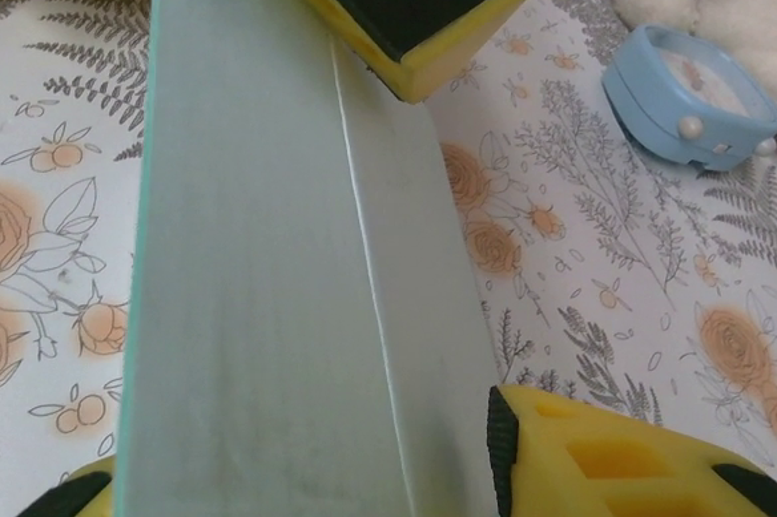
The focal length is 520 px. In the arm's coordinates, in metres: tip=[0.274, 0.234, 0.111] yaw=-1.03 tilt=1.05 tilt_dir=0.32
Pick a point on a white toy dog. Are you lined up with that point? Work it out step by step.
White toy dog: pixel (764, 15)
Spot straight below the gripper: (302, 473)
Offset right in the image ≈ 0.264 m
Offset up in the image ≈ 0.266 m
Image right, in the arm's axes = (cos(yaw), sin(yaw)) = (cos(-1.03), sin(-1.03)) = (0.515, -0.857)
Image up, in the arm's axes = (-sin(yaw), cos(yaw)) = (0.857, 0.515)
Move = offset right × image right + offset up × image up = 0.264 × (0.515, -0.857) + 0.266 × (0.857, 0.515) = (0.364, -0.089) m
Goal = tip + move = (0.274, 0.234) + (0.364, -0.089) = (0.638, 0.145) m
Distance to move = √(0.364² + (-0.089)²) = 0.375 m
Lined up (within 0.02 m)? 0.375 ≥ 0.02, so no
